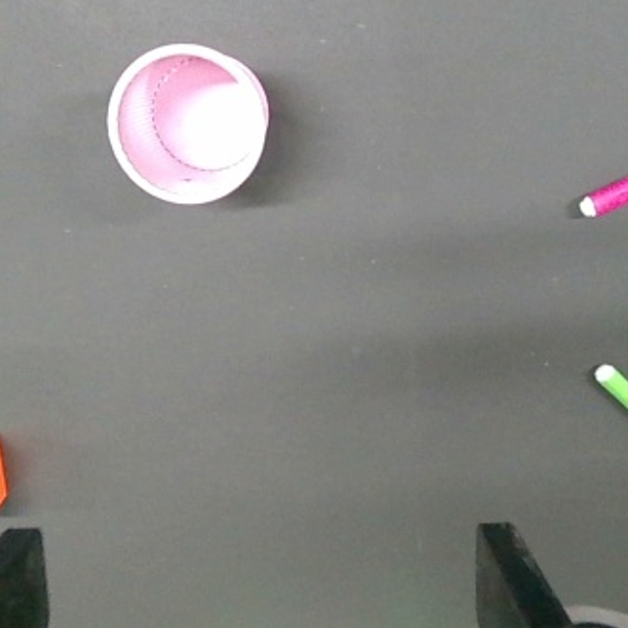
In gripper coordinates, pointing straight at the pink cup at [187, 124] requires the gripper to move up.
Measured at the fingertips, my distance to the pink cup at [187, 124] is 400 mm.
